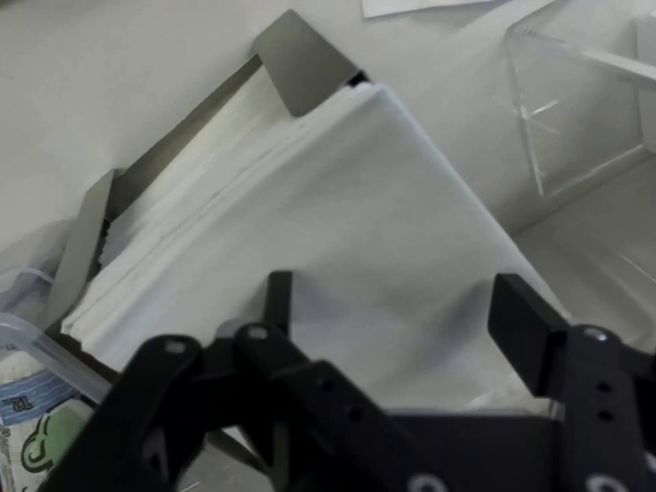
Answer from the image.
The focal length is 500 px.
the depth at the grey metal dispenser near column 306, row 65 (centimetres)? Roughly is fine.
17 cm
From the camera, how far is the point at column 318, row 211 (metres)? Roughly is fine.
0.15 m
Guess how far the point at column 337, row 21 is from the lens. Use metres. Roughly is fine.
0.24 m
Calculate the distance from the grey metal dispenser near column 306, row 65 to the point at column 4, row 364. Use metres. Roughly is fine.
0.19 m
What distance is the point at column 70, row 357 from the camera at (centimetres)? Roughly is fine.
16 cm
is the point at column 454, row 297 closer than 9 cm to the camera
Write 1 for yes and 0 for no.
0
